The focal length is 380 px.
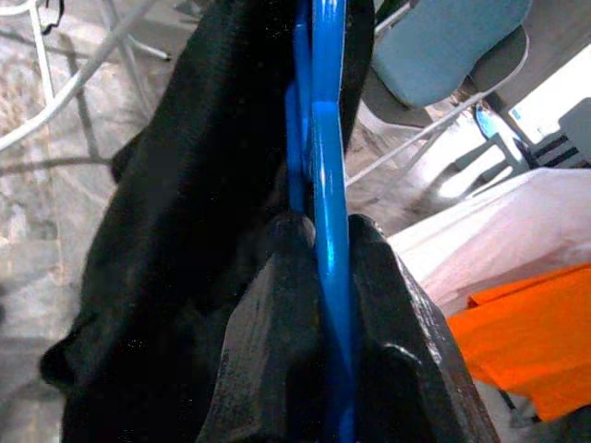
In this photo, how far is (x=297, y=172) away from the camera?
0.11 meters

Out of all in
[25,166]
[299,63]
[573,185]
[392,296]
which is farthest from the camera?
[25,166]

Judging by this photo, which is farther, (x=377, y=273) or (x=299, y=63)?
(x=299, y=63)

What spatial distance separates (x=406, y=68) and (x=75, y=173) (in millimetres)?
919

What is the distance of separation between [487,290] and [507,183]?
21.4 centimetres

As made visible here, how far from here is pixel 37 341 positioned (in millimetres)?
704

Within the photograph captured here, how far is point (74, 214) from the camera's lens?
858 millimetres

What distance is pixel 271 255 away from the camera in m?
0.07

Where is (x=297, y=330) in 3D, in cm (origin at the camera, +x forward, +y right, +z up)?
(5.7, 0.0, -1.7)

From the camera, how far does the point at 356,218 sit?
85 millimetres

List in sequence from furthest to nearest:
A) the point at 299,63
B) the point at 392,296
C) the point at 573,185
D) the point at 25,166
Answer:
the point at 25,166 → the point at 573,185 → the point at 299,63 → the point at 392,296

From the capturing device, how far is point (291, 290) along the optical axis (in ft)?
0.21

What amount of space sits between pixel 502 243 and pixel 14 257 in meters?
0.99

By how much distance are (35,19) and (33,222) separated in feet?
1.64

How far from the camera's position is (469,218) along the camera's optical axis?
0.70m

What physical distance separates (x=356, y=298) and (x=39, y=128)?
988mm

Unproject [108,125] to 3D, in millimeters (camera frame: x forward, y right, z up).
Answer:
(1017, -515, 256)

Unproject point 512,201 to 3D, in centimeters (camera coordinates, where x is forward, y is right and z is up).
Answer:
(67.8, 39.3, 3.1)

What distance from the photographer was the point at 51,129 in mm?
932

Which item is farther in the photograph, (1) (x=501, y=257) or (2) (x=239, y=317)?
(1) (x=501, y=257)

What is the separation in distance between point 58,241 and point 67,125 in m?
0.33

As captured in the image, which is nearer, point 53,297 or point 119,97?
point 53,297

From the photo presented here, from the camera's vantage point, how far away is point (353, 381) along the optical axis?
0.207ft
